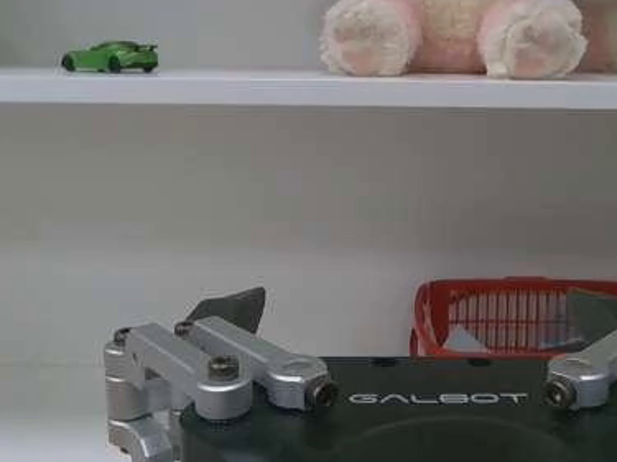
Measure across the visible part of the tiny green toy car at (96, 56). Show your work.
Physical size ~ 7.7 cm
Edges: (63, 56), (157, 56)
Size in the image = 157 - 63 = 94 px
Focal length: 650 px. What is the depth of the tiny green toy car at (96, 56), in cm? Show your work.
Depth = focal length * physical size / size in the image = 650 * 7.7 / 94 = 53.2 cm
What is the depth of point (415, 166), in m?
0.696
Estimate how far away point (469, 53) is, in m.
0.533
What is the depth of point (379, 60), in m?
0.479
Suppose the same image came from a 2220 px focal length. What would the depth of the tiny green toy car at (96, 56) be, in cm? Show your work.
Depth = focal length * physical size / size in the image = 2220 * 7.7 / 94 = 181.9 cm
